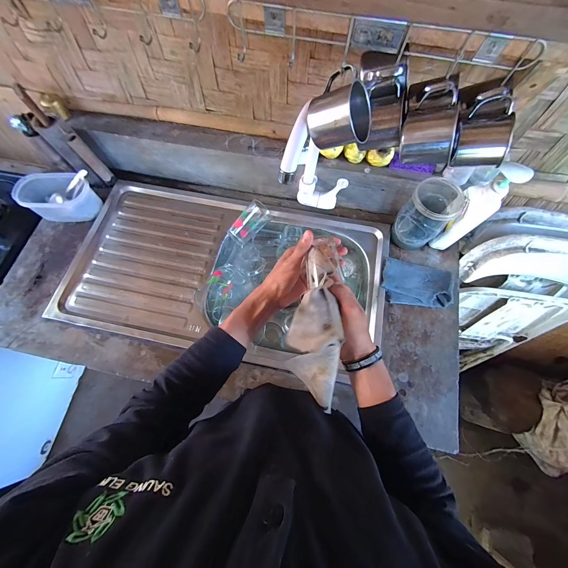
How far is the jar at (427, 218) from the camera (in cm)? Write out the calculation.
Edge pixels: (451, 181), (403, 249)
Actual size ≈ 18.9 cm
Size in the image = √((451 - 403)² + (249 - 181)²) = 83 px
Focal length ≈ 270 px
Distance = focal length × actual size / size in the image = 270 × 18.9 / 83 = 61.5 cm
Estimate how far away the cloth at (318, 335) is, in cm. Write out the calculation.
Edge pixels: (331, 238), (305, 385)
Actual size ≈ 21.2 cm
Size in the image = √((331 - 305)² + (385 - 238)²) = 149 px
Distance = focal length × actual size / size in the image = 270 × 21.2 / 149 = 38.4 cm
